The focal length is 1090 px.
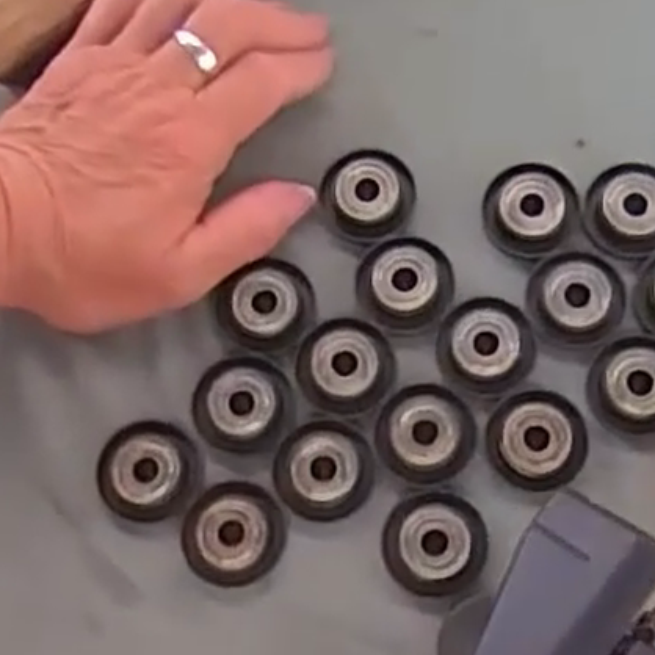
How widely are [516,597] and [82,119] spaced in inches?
8.28

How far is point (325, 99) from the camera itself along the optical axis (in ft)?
1.253

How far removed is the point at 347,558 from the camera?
0.345 meters

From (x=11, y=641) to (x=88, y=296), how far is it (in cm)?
11.1

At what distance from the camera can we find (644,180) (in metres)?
0.354

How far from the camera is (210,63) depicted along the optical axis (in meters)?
0.353

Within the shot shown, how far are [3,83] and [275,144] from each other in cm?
9.8

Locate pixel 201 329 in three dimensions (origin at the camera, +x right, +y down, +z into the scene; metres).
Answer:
(-0.041, 0.001, 0.360)

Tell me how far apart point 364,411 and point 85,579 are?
102 millimetres

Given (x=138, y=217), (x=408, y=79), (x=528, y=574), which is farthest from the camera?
(x=408, y=79)

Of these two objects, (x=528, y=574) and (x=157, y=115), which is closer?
(x=528, y=574)

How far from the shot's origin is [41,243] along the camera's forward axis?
0.344 m

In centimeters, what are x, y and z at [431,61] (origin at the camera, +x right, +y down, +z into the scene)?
(3.7, -9.5, 38.8)

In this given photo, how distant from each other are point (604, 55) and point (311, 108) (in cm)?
11.1

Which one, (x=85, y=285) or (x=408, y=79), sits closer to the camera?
(x=85, y=285)

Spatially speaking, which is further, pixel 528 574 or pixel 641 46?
pixel 641 46

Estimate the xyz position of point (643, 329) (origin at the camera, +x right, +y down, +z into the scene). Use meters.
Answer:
(0.103, 0.001, 0.348)

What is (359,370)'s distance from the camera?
1.155 ft

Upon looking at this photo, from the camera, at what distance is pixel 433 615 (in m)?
0.336

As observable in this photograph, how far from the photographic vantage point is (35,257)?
1.128ft

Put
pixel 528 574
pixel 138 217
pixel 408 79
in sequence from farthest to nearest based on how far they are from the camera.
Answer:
pixel 408 79 → pixel 138 217 → pixel 528 574

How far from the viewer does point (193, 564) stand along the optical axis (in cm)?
34.0

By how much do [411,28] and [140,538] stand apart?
198 mm
